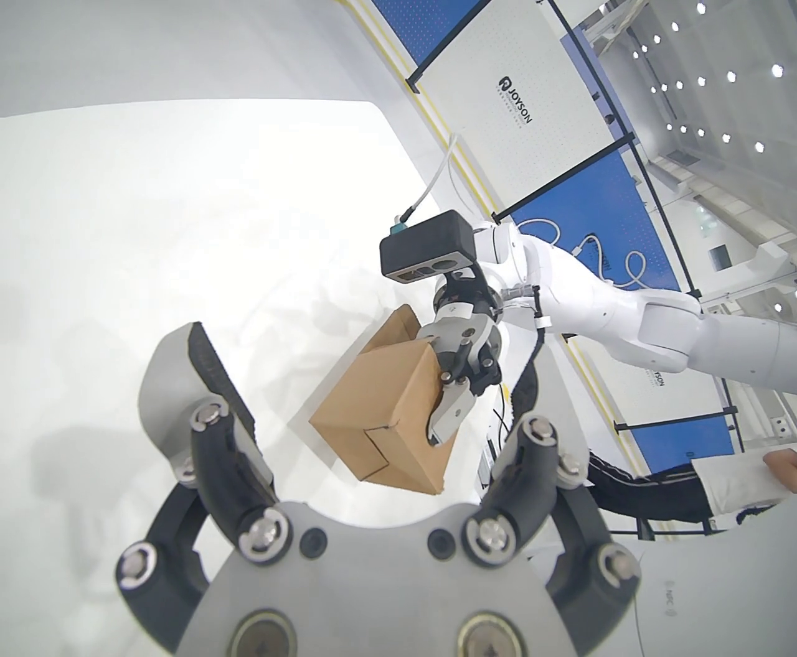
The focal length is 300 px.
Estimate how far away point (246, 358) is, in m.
0.256
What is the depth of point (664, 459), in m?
2.936
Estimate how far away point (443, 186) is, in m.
2.372
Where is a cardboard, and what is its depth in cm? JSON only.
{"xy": [372, 418], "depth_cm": 19.5}
